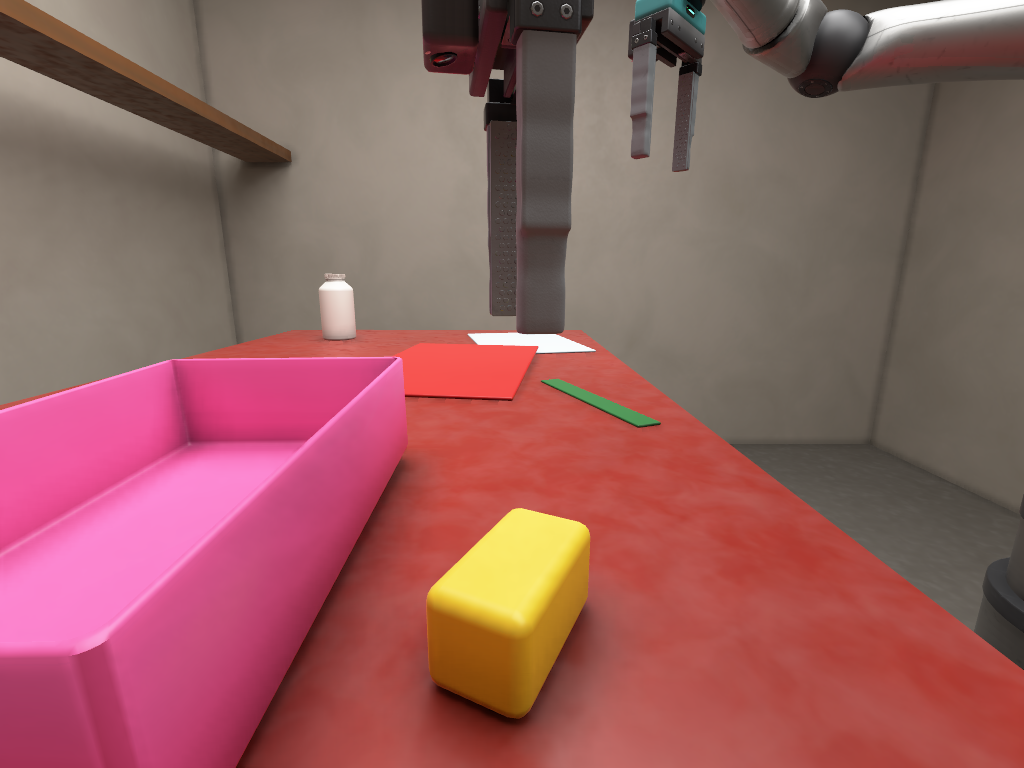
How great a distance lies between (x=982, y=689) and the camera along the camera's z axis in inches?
8.31

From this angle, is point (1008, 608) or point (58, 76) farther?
point (58, 76)

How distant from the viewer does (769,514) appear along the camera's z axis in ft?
1.198

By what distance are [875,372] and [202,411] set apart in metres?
3.095

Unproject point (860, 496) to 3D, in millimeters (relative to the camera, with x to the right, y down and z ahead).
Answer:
(1488, 481, 2027)

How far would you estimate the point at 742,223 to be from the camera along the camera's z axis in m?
2.389

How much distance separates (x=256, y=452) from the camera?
445mm

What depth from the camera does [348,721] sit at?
19.5 cm

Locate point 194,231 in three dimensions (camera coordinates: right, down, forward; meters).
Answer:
(-1.453, -0.698, 2.171)

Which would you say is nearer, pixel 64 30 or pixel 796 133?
pixel 64 30

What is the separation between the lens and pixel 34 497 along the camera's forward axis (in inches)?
12.35

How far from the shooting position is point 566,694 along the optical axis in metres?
0.208

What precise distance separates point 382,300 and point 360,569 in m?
2.311

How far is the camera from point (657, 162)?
7.621ft

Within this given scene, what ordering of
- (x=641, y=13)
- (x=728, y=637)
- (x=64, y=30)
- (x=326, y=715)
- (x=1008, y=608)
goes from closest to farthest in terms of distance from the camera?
(x=326, y=715) → (x=728, y=637) → (x=1008, y=608) → (x=641, y=13) → (x=64, y=30)

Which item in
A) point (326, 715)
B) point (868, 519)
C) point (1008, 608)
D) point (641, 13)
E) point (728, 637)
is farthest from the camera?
point (868, 519)

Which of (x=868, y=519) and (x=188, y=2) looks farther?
(x=188, y=2)

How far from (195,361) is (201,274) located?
85.67 inches

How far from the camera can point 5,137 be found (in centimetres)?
135.6

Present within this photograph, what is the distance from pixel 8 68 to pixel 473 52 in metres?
2.003

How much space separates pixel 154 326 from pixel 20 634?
2117 millimetres

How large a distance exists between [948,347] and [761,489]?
253.5cm

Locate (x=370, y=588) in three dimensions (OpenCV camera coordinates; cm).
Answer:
(-8.3, 12.0, 27.8)
